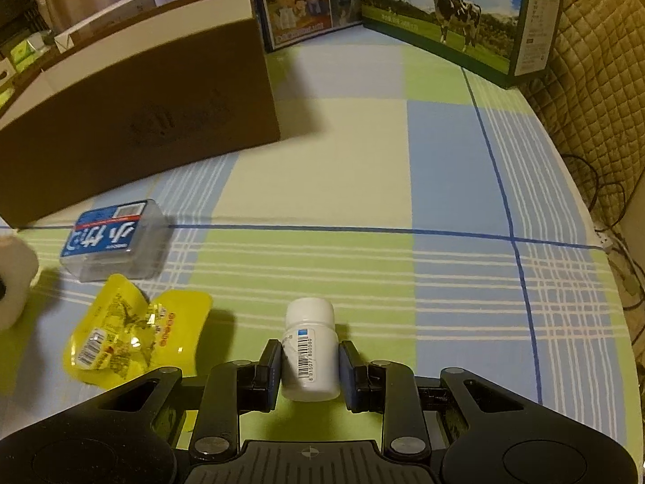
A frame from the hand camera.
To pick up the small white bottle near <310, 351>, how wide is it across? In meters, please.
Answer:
~0.023 meters
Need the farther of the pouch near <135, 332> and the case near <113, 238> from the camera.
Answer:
the case
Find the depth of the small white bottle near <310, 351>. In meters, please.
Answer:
~0.130 meters
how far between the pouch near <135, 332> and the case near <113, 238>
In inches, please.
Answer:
~3.1 inches
